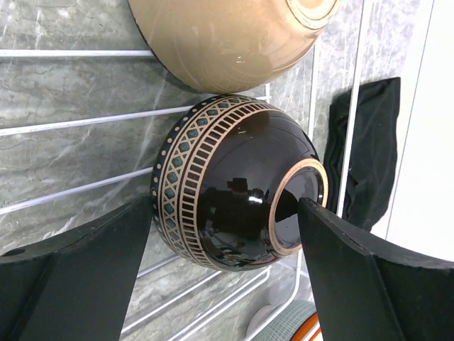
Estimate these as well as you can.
Can you see the glossy black-brown bowl? Yes or no? Answer: yes
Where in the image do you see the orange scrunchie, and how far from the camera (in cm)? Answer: not visible
Locate the tan bowl with one point. Answer: (227, 36)
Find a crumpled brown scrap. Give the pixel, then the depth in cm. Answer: not in view
